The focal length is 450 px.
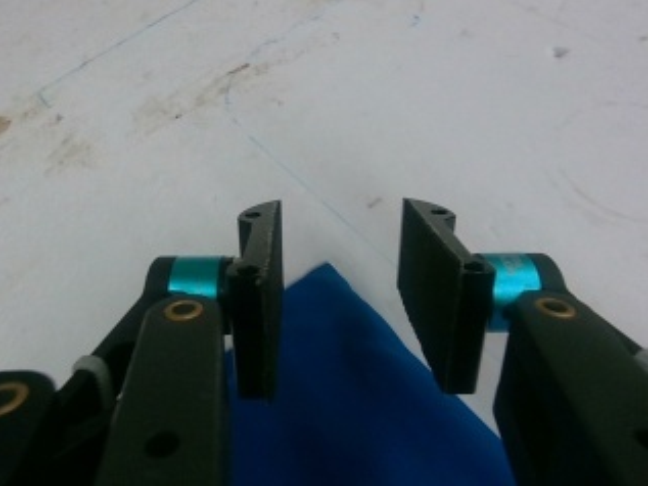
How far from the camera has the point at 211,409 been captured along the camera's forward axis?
0.170ft

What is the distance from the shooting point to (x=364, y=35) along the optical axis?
19.1 cm

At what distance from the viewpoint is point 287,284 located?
0.14 metres

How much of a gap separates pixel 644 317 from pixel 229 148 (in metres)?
0.14

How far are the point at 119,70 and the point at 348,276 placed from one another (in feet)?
0.46

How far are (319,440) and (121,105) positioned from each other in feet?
0.49

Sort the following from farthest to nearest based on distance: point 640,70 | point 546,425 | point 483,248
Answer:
1. point 640,70
2. point 483,248
3. point 546,425

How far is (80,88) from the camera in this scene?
186 millimetres

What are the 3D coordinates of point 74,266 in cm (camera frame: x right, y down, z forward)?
(-8.4, 0.8, 14.4)

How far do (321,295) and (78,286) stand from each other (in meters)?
0.08

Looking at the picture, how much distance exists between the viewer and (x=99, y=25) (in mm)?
206

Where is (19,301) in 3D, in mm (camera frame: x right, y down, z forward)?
(-99, 19, 139)

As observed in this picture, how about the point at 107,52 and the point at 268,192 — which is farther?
the point at 107,52

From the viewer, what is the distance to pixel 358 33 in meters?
0.19

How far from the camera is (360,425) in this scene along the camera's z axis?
11.6 centimetres

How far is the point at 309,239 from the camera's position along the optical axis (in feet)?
0.47

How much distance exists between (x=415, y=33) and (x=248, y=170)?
0.10 m

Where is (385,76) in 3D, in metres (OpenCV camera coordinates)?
(0.024, -0.066, 0.178)

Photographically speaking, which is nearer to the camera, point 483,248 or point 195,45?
point 483,248

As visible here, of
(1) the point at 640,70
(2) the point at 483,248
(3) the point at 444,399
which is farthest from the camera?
(1) the point at 640,70

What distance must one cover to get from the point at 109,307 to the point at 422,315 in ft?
0.32

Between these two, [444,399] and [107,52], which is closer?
[444,399]

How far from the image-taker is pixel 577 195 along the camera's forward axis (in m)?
0.15
